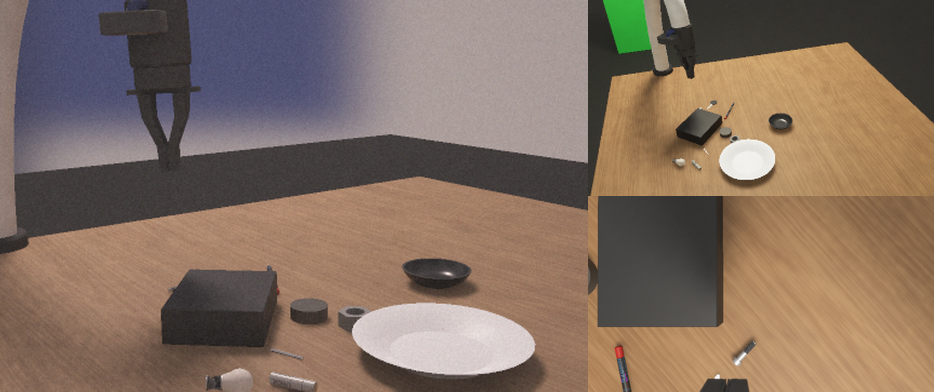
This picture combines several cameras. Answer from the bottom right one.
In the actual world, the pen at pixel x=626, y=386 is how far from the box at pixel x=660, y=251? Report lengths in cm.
I get 13.7 cm.

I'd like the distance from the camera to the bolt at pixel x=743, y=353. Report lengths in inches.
Depth: 11.9 in.

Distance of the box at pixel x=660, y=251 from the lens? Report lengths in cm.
Depth: 27.1 cm.

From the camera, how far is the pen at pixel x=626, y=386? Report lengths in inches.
Roughly 12.1 in.

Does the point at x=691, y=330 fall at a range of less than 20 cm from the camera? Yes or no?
no

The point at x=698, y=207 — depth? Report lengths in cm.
I'd say 26.9 cm.

